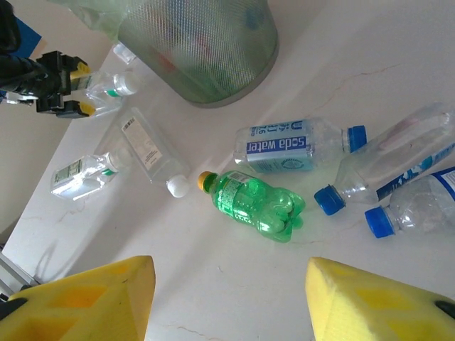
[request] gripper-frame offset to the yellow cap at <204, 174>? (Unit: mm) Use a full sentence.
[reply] The TCP reaches the yellow cap at <204, 174> after a tool-frame translation of 36 millimeters to the left, 116 millimeters down and 293 millimeters forward.
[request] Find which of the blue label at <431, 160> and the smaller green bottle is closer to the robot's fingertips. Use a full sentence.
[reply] Relative to the fingertips, the closer of the blue label at <431, 160> and the smaller green bottle is the smaller green bottle.
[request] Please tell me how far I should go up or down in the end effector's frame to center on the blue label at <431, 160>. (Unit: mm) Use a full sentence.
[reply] The up/down offset of the blue label at <431, 160> from the tool axis, in gripper coordinates, is 42 millimeters down.
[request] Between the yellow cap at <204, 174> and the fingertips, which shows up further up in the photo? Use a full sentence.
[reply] In the photo, the yellow cap at <204, 174> appears further up.
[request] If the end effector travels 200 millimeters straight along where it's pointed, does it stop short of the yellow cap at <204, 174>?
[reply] yes
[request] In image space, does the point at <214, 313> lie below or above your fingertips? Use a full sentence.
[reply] The point at <214, 313> appears below the fingertips in the image.
